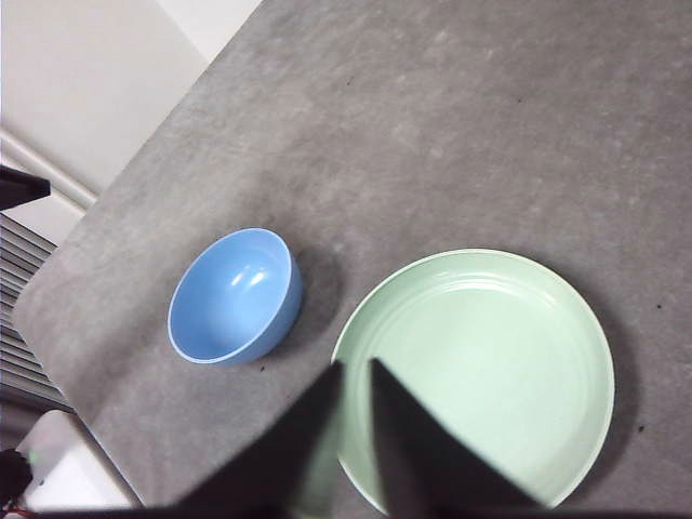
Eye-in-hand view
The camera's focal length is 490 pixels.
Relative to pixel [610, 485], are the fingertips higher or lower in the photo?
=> higher
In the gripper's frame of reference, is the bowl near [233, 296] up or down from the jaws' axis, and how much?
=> down: 14.5 cm
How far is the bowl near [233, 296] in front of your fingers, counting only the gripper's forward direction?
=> 34.6 cm
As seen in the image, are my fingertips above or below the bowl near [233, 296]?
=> below
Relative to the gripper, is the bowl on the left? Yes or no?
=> yes
